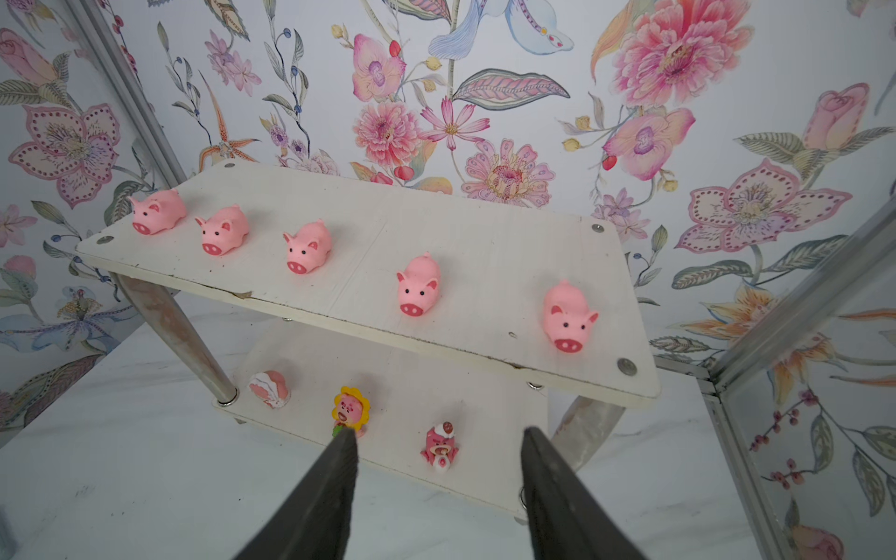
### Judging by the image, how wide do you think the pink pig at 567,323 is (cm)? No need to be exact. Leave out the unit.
3

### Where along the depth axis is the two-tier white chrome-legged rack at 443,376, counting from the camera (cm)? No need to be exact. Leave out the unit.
52

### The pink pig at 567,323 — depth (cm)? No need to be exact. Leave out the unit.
21

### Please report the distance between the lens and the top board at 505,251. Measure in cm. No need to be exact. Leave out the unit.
30

